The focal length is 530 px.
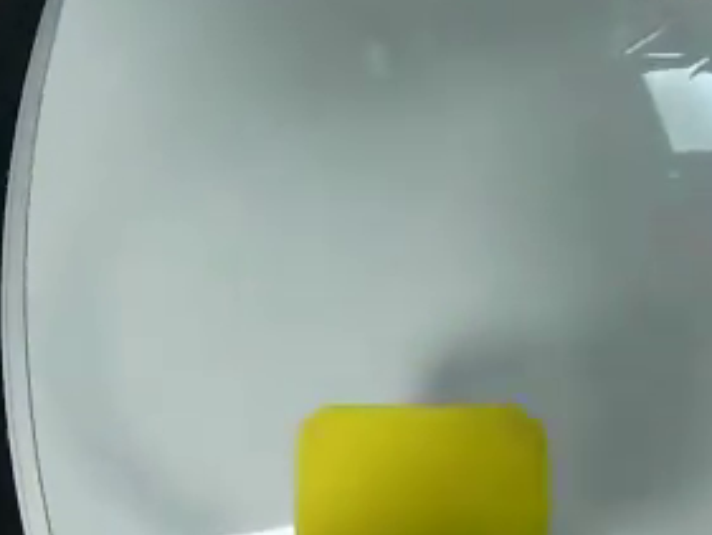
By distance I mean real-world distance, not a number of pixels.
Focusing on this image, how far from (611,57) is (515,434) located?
0.19m

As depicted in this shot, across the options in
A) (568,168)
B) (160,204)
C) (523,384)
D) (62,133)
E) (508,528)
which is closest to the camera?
(508,528)

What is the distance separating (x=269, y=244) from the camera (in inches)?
8.00

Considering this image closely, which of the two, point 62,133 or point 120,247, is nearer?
point 120,247

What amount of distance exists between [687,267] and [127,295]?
22.2cm

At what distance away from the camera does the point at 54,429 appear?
19.7 centimetres

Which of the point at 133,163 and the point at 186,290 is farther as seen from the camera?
the point at 133,163

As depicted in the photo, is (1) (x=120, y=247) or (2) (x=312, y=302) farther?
(1) (x=120, y=247)

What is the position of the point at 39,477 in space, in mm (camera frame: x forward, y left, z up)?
(192, 143, -82)

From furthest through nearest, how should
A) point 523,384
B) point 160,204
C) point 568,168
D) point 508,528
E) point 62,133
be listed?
point 62,133, point 160,204, point 568,168, point 523,384, point 508,528

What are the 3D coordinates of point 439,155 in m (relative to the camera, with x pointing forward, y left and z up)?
(0.204, -0.031, 0.044)

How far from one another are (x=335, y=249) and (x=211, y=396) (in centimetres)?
7.1

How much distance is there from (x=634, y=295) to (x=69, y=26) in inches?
13.20

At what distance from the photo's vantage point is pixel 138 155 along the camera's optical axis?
0.747 feet

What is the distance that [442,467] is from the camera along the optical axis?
90mm

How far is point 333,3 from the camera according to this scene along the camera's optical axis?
0.780ft

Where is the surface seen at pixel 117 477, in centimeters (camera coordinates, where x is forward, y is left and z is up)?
(18.6, 9.8, -7.8)

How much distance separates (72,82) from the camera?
25.4 cm

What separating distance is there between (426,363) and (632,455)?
0.265ft

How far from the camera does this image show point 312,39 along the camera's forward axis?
232mm

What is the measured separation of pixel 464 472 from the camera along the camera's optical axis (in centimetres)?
9.0

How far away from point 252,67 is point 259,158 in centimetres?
5.1

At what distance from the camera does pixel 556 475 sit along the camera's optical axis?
6.42 inches
